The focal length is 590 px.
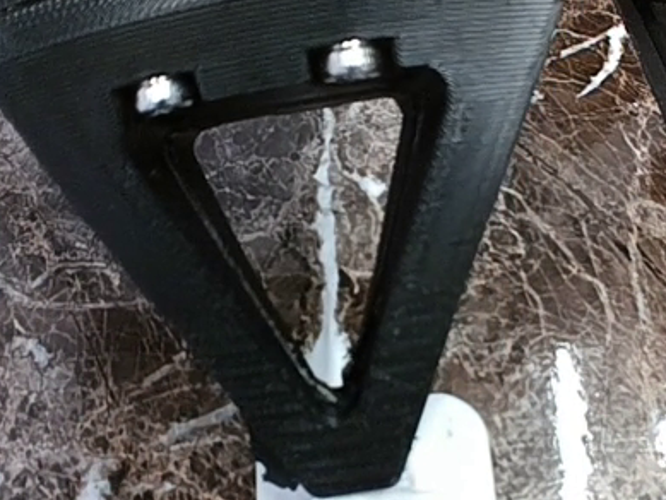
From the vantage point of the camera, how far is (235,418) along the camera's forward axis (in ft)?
0.446

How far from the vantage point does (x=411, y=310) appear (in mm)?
74

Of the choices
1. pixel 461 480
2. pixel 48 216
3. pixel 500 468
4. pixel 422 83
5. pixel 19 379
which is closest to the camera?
pixel 422 83

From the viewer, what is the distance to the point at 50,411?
0.461ft

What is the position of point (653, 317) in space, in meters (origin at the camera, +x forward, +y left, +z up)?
(0.140, -0.085, -0.017)

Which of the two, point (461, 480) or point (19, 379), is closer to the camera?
point (461, 480)

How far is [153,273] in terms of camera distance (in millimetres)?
69

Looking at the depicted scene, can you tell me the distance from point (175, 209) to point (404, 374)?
0.122 feet

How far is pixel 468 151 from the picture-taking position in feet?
0.212

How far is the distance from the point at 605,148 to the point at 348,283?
9.5 centimetres

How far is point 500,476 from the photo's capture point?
4.82 inches

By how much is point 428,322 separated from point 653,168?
0.440 feet

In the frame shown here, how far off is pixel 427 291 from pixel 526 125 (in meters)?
0.127

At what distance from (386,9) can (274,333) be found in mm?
46

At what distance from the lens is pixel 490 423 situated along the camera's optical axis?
0.130 meters

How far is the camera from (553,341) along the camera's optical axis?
14.0 cm

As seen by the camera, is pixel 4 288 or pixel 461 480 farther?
pixel 4 288

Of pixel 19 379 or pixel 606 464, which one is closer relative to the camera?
pixel 606 464

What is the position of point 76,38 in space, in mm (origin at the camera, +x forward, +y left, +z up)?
(54, 26, 22)

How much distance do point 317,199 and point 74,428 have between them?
0.093 metres

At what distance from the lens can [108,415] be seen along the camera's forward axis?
0.139 meters

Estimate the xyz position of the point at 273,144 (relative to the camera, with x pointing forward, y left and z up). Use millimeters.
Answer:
(184, 19, 33)

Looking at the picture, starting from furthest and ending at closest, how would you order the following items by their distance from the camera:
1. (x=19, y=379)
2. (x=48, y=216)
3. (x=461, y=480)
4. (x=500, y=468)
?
(x=48, y=216), (x=19, y=379), (x=500, y=468), (x=461, y=480)
